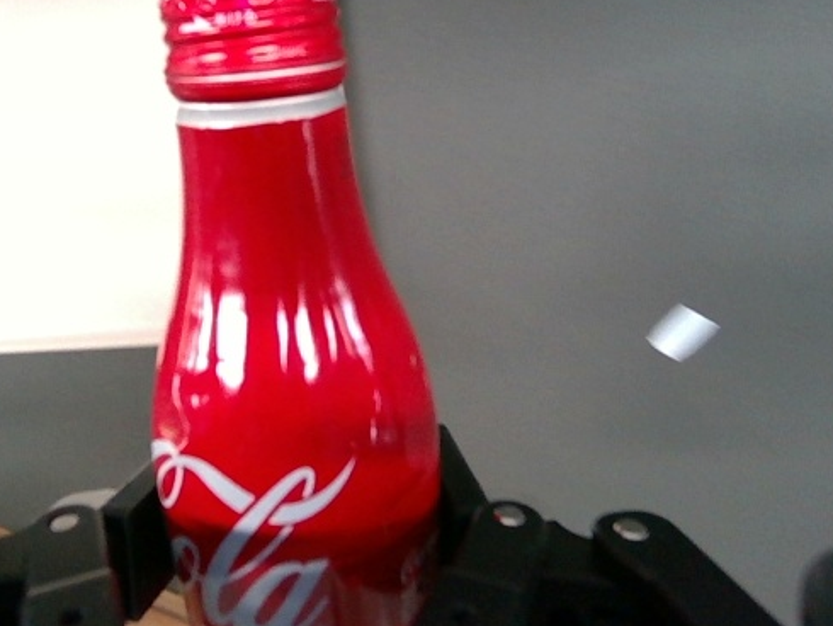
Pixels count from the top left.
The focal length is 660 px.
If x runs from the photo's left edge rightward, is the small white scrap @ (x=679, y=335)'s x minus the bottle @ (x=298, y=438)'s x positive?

yes

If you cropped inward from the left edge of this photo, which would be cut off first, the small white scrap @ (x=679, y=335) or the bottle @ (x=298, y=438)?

the bottle

